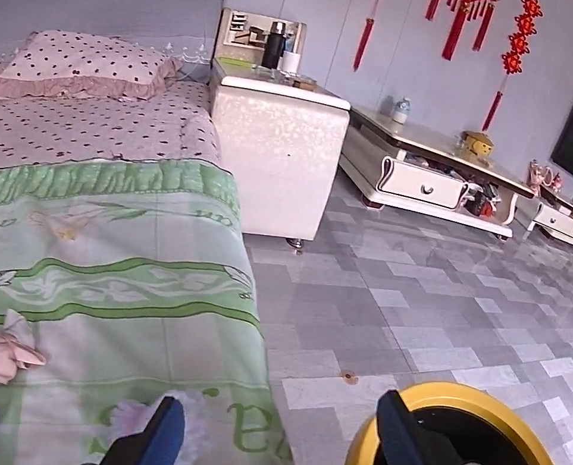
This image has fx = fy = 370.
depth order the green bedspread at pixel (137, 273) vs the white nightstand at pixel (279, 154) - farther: the white nightstand
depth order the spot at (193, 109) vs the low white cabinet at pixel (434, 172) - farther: the low white cabinet at pixel (434, 172)
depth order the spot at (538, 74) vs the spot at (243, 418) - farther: the spot at (538, 74)
